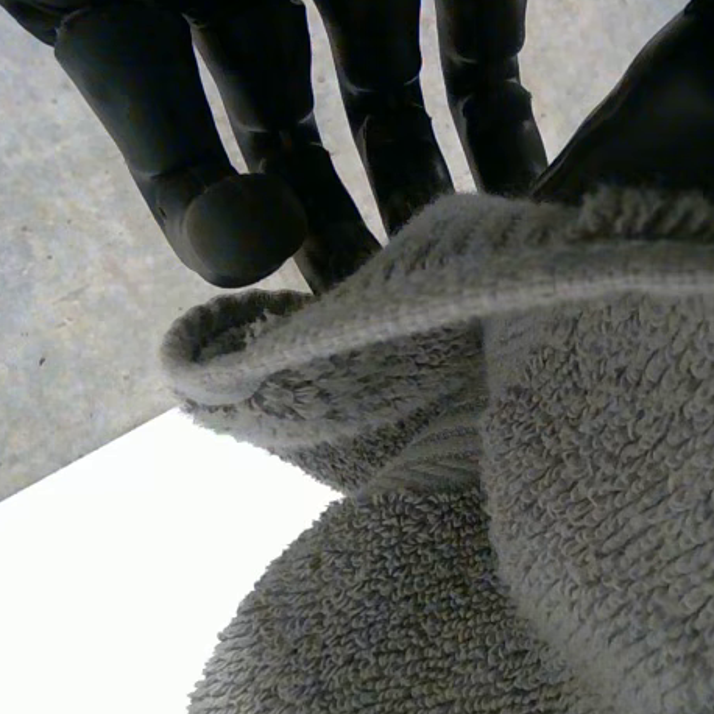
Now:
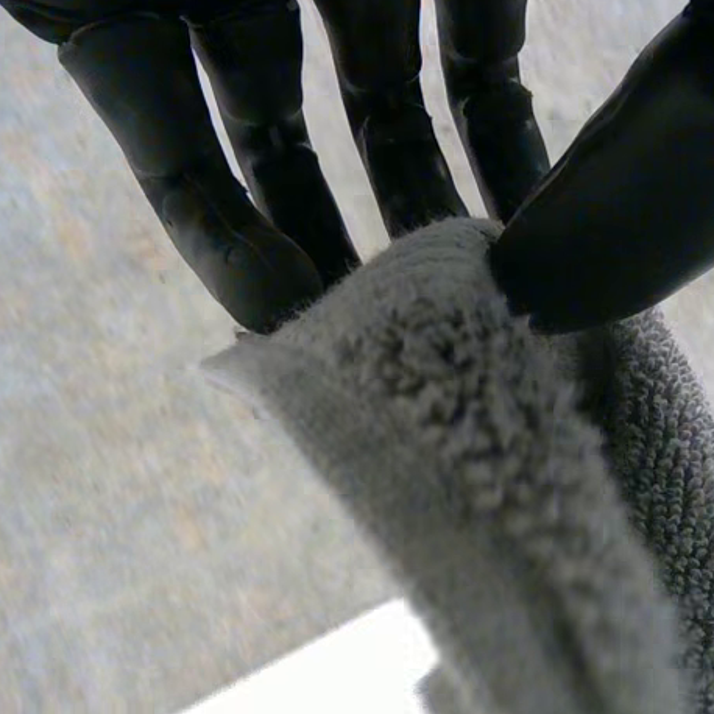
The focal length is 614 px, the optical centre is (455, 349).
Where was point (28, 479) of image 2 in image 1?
out of view
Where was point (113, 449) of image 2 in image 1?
out of view
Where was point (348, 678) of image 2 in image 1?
[79, 496]
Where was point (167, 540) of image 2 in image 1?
out of view
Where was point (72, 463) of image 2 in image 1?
out of view
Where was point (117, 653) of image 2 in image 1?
out of view
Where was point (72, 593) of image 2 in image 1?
out of view
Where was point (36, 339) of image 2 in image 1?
out of view
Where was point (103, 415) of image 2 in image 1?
out of view
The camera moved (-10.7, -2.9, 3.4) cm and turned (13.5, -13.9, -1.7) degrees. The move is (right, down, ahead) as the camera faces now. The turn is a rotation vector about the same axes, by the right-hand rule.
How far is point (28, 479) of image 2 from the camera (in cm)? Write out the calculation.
Same point in image 1: out of view, so can't triangulate
Depth ≈ 53.3 cm
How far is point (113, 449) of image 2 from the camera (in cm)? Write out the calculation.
Same point in image 1: out of view, so can't triangulate
Depth ≈ 55.2 cm
